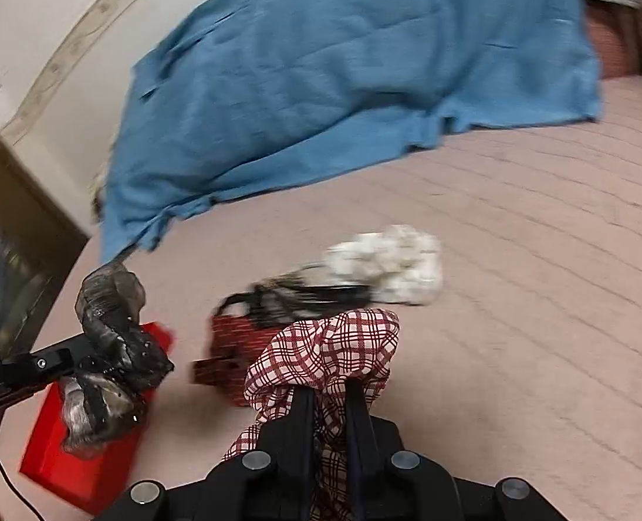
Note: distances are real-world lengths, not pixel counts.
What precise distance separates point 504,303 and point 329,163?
339mm

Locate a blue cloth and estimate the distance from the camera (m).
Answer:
(358, 66), 0.438 m

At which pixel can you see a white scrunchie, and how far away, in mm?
[387,266], 270 mm

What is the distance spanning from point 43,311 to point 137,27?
0.993m

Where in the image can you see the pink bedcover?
(592, 301)

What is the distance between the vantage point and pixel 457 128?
1.407 feet

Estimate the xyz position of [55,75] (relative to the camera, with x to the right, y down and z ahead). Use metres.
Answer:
(-0.850, -0.626, 0.816)

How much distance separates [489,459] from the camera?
17.4 centimetres

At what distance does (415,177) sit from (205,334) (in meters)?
0.299

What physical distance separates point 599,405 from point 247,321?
0.935ft

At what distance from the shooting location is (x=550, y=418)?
17.2 centimetres

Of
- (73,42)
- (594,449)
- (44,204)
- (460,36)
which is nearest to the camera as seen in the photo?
(594,449)

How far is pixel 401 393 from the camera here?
237 mm

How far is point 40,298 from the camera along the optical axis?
1012 millimetres

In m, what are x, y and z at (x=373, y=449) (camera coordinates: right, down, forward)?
(0.013, 0.045, 0.077)

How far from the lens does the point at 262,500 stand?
2.44 inches

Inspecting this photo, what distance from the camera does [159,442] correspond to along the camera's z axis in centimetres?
29.9

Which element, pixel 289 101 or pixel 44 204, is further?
pixel 44 204

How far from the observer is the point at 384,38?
1.340 feet

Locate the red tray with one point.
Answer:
(88, 480)

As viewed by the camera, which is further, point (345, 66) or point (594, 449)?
point (345, 66)

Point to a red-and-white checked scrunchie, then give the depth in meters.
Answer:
[328, 353], 0.111 meters
